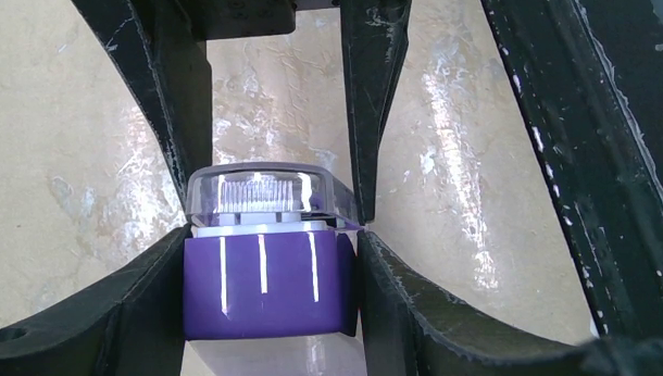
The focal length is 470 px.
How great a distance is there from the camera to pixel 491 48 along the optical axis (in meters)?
0.345

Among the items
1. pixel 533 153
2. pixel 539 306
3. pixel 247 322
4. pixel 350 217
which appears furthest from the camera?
pixel 533 153

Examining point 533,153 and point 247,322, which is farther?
point 533,153

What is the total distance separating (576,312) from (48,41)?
0.423 metres

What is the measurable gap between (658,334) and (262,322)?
0.286m

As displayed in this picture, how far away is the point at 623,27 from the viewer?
0.340 m

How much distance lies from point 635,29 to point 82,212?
412 millimetres

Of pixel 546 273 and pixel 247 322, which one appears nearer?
pixel 247 322

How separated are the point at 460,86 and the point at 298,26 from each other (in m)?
0.128

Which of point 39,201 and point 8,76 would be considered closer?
point 39,201

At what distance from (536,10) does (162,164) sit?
0.295 metres

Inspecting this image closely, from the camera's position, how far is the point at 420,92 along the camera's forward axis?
1.103ft

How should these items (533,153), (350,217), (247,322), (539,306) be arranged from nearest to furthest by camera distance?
(247,322) < (350,217) < (539,306) < (533,153)

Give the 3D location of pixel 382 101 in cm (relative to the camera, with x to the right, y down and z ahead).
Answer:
(1.5, -2.6, 14.3)

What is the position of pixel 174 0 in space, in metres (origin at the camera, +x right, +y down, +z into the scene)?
(-0.054, -0.065, 0.154)

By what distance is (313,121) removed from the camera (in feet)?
1.087

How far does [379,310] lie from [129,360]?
5.5 centimetres

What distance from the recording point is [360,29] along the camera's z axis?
12.9 cm

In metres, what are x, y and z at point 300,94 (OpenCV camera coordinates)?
(-0.023, -0.068, 0.337)

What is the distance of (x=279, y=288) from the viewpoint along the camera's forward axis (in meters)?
0.109

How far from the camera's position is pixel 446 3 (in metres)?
0.355

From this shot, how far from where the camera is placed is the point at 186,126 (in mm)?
159

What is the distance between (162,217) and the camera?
314 millimetres
